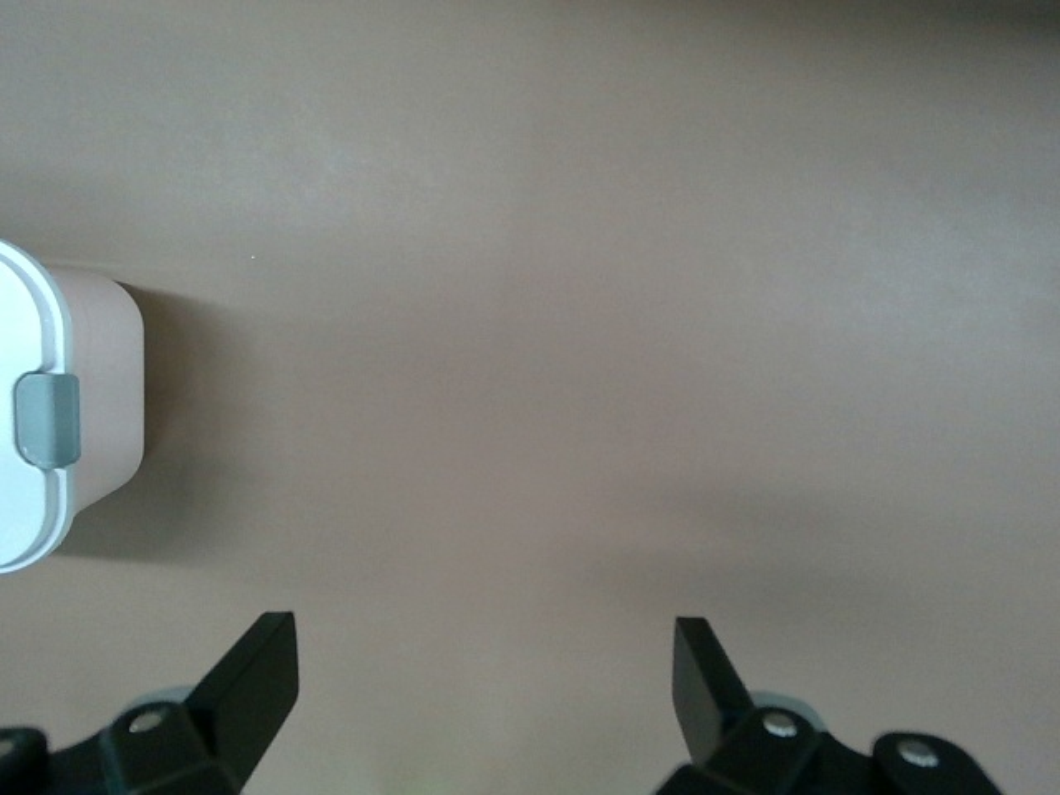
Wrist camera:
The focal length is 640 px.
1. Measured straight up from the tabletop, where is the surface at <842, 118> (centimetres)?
0.0 cm.
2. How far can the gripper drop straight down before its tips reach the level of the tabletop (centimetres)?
42.1 cm.
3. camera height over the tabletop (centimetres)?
57.3 cm.
